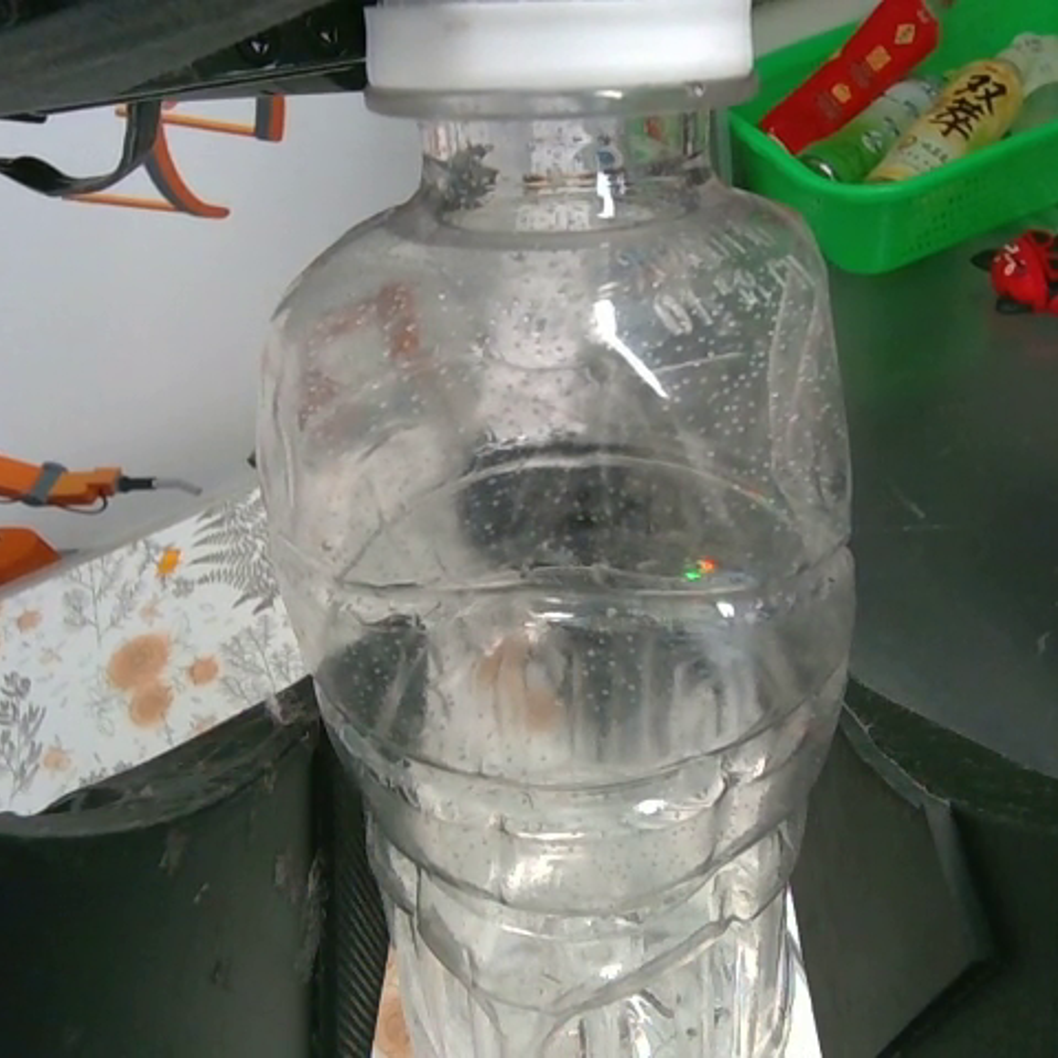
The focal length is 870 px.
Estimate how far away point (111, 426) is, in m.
0.683
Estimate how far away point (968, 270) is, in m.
0.680
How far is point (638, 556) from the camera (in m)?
0.074
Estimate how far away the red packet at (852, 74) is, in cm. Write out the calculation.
Actual size ≈ 5.2 cm
Opposite edges: (833, 55), (875, 97)
Apparent size = √((875 − 833)² + (97 − 55)²) = 59 px
Depth = focal length × actual size / apparent size = 870 × 5.2 / 59 = 76.7 cm
